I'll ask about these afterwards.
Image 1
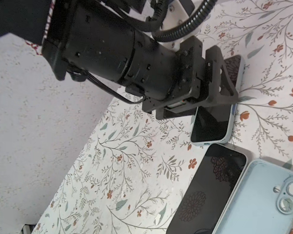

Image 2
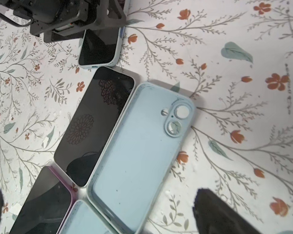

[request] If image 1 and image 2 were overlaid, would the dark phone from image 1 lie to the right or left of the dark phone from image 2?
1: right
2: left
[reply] 1
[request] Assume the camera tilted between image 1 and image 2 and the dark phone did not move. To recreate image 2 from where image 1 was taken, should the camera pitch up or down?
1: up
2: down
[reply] 2
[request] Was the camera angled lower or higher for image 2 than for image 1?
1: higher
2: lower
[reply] 2
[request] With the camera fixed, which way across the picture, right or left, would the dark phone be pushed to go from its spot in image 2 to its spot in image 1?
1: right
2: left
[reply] 1
